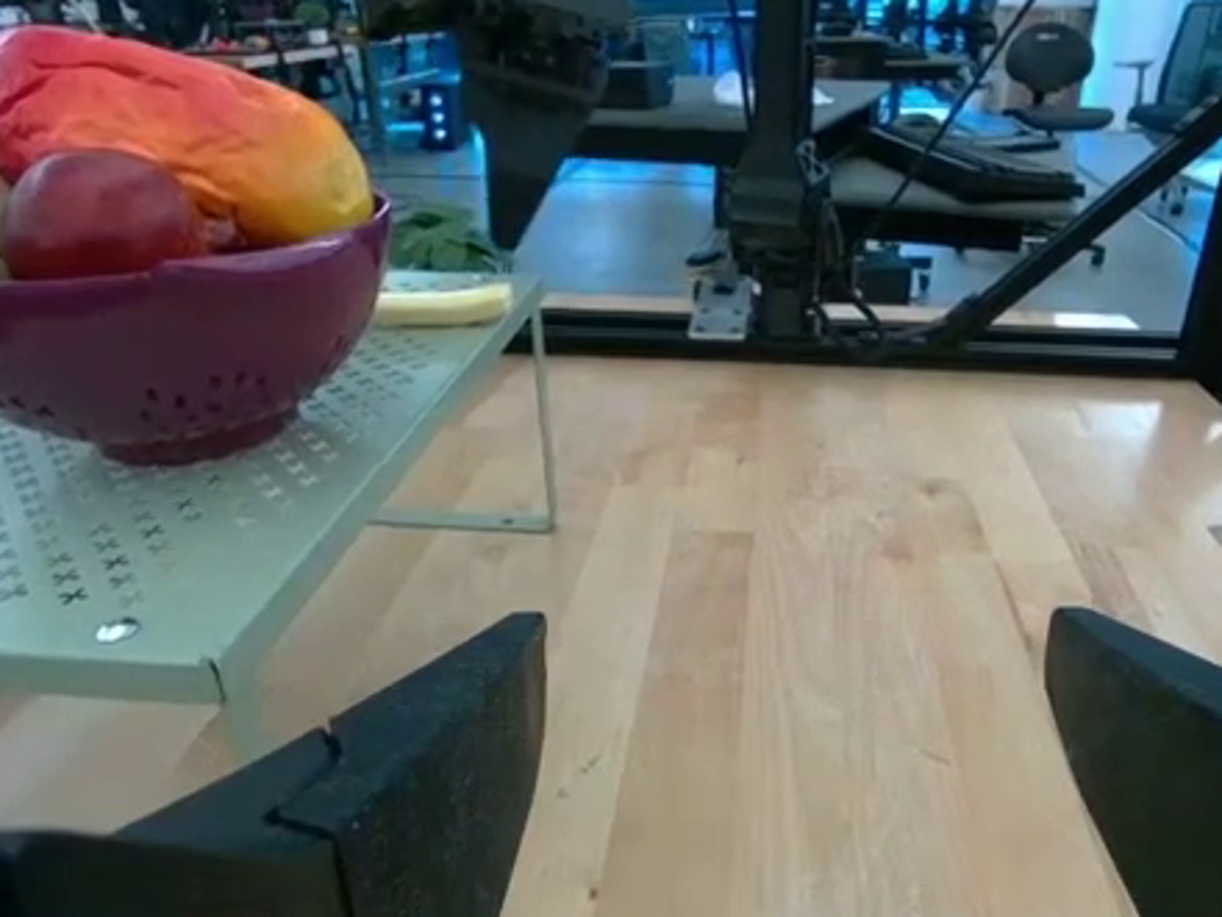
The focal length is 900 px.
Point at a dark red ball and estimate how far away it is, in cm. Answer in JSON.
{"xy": [95, 209], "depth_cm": 21.8}
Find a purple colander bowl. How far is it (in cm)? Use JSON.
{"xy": [151, 368], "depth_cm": 23.3}
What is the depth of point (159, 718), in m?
0.398
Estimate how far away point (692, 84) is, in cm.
136.2
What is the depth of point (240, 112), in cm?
25.3
